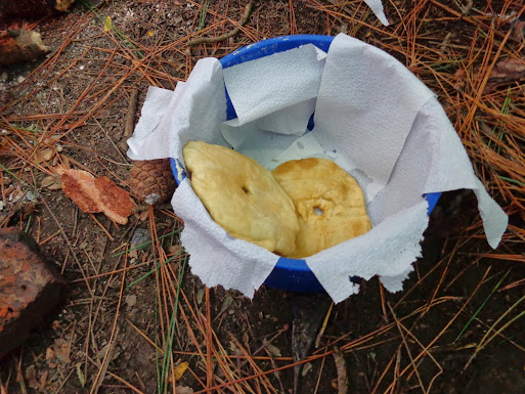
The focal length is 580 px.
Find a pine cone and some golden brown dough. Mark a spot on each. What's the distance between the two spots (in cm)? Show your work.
Pine cone: at (152, 180), depth ≈ 60.4 cm
Golden brown dough: at (242, 197), depth ≈ 52.9 cm
Offset in the image plane ≈ 9.7 cm
Depth offset = 60.4 - 52.9 = 7.5 cm
Distance = sqrt(offset in the image plane^2 + depth offset^2) = sqrt(9.7^2 + 7.5^2) = 12.3 cm
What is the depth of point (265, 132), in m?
0.690
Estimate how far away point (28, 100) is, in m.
0.710
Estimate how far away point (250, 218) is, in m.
0.516
